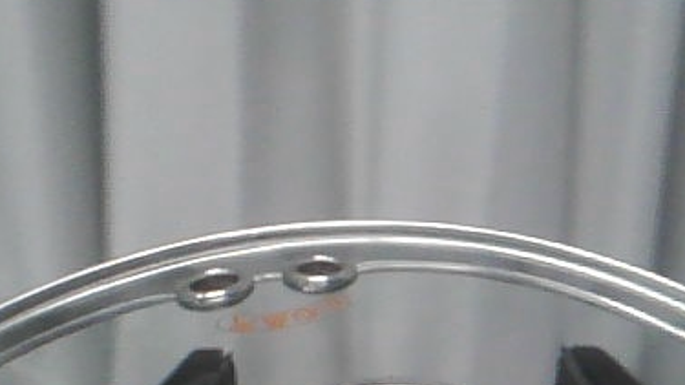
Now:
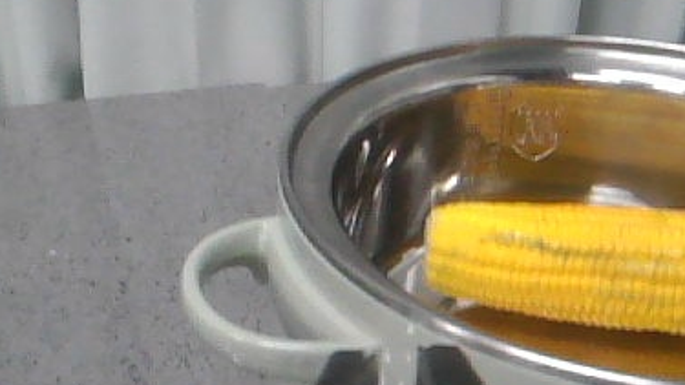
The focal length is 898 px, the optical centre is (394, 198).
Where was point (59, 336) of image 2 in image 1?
out of view
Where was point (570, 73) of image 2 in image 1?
out of view
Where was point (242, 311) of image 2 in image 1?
out of view
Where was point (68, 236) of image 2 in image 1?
out of view
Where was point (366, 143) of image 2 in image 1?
out of view
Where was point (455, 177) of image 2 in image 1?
out of view
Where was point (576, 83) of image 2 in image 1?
out of view
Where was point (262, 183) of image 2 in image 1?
out of view
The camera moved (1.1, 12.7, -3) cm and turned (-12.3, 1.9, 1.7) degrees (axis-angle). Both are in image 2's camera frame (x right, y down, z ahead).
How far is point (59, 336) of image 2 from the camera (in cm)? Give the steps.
Same point in image 1: out of view, so can't triangulate
Depth ≈ 42.4 cm
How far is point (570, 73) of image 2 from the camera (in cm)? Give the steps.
Same point in image 1: out of view, so can't triangulate
Depth ≈ 39.1 cm
